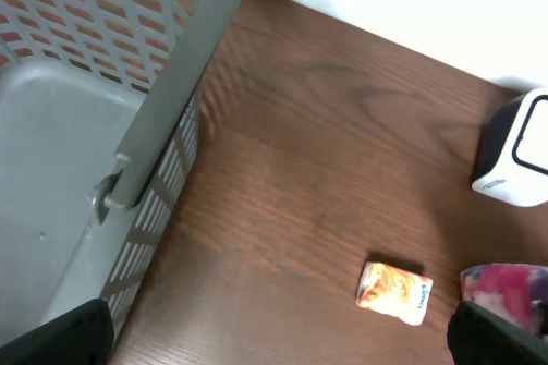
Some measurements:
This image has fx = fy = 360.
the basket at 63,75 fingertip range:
42.2 cm
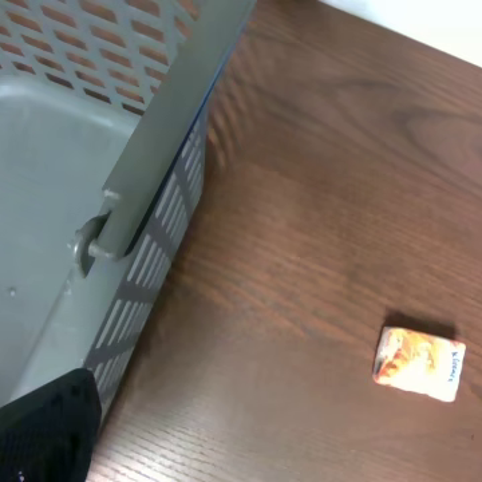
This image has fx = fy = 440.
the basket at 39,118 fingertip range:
42.6 cm
